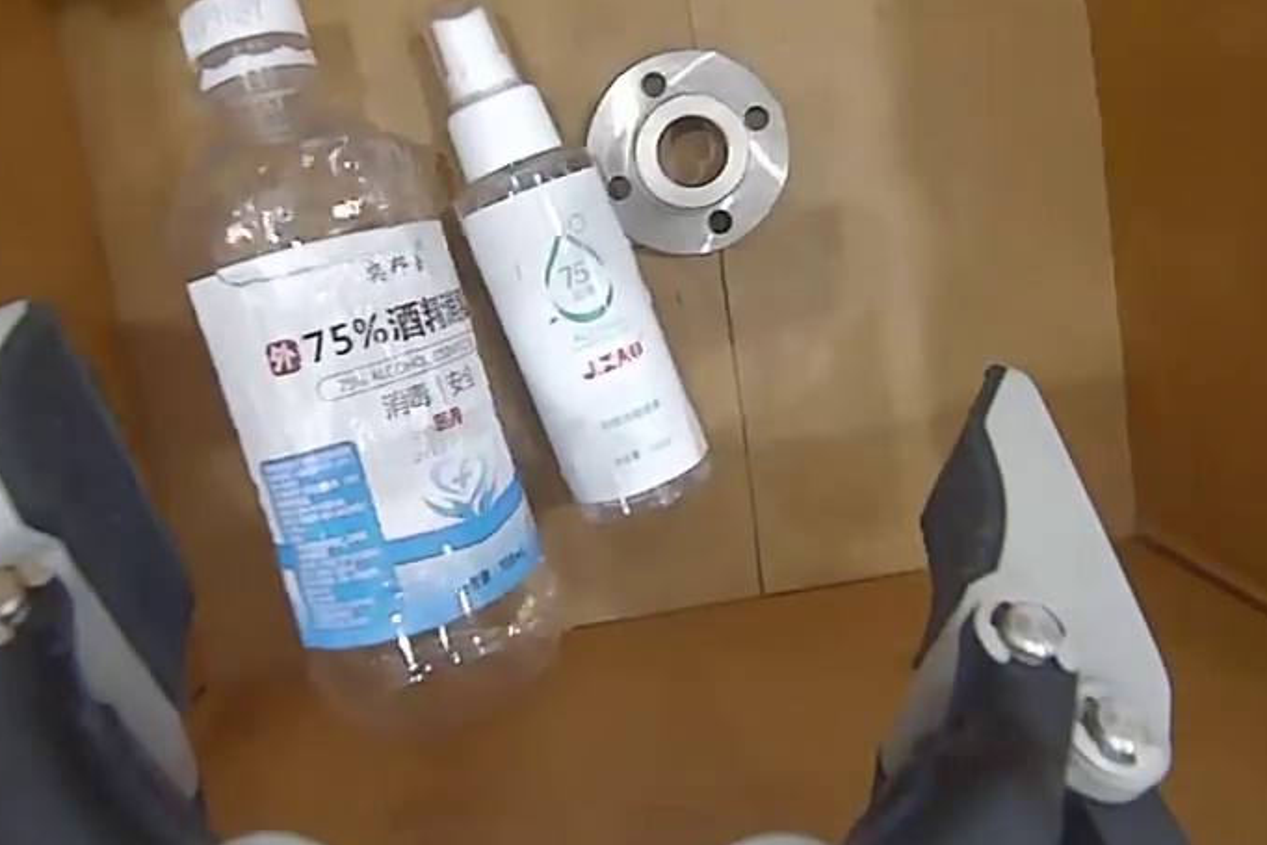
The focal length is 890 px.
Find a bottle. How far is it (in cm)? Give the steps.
Position in the image: (545, 240)
Endpoints: (454, 8), (654, 508)
Size in the image = √((654 − 454)² + (508 − 8)²) = 539 px
Real size ≈ 13.8 cm
Depth = focal length × real size ÷ size in the image = 890 × 13.8 ÷ 539 = 22.8 cm
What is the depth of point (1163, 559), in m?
0.24
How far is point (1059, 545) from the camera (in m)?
0.09
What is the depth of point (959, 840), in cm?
6.5
